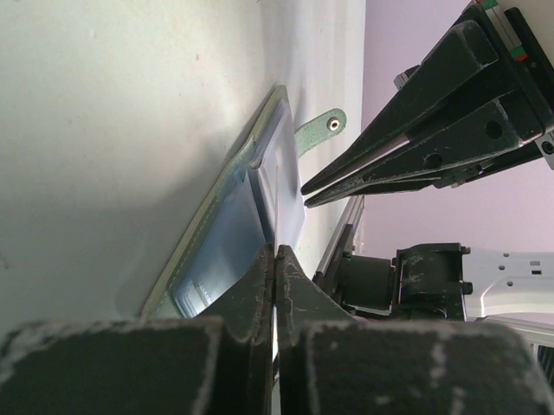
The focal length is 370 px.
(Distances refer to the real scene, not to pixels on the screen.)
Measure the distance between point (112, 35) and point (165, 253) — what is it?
0.223 feet

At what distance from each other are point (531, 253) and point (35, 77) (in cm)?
44.1

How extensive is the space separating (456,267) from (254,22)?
33.4 cm

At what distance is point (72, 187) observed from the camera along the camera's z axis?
89mm

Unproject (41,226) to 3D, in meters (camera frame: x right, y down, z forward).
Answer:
(-0.052, 0.004, 0.082)

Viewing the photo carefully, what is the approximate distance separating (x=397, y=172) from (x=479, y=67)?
61mm

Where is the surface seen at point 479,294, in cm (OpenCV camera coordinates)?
(20.5, 8.8, 37.3)

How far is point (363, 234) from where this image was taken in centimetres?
77.6

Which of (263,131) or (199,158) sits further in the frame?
(263,131)

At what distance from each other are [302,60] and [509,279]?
0.298 metres

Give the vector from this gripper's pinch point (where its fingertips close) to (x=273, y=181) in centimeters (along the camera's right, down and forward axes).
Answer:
(-0.1, -3.1, 3.9)

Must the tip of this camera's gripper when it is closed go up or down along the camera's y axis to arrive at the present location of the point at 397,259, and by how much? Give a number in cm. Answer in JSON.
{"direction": "down", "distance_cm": 4.4}

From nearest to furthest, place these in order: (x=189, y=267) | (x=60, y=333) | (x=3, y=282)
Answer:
(x=60, y=333), (x=3, y=282), (x=189, y=267)

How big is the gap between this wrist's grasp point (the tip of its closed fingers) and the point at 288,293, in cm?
5.6

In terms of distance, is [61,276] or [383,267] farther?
[383,267]

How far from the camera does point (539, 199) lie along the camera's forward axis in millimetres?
647

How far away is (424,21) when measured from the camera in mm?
602

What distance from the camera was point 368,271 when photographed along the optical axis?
0.440 m

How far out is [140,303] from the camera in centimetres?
11.6

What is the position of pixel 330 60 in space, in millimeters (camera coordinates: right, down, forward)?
(51, -142, 357)

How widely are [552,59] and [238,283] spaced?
15.3cm

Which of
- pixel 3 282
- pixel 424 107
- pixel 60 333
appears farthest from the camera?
pixel 424 107

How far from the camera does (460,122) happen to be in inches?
6.46

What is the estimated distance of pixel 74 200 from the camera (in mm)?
90

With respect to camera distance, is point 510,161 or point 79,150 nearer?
point 79,150

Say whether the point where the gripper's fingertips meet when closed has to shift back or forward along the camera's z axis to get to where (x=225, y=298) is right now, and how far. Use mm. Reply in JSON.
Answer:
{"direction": "back", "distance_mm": 59}

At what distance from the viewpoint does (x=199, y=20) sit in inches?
5.33
